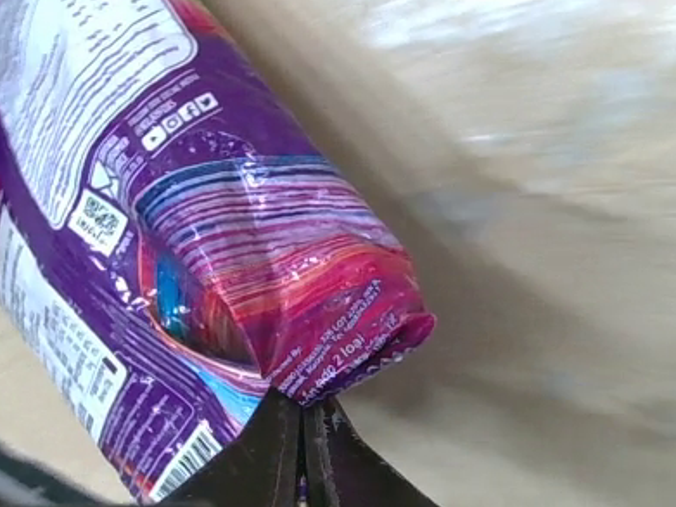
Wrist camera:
Operator: Along the gripper's forward direction, how far do the fingertips have left to the purple packet at [194, 218]? (in inches) Answer in JSON.
Robot: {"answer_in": 0.6}
Operator: Compute the lateral displacement of the purple packet at [194, 218] from the center of the fingertips. (in inches) Answer in JSON. Positive means right.
Robot: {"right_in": -0.8}
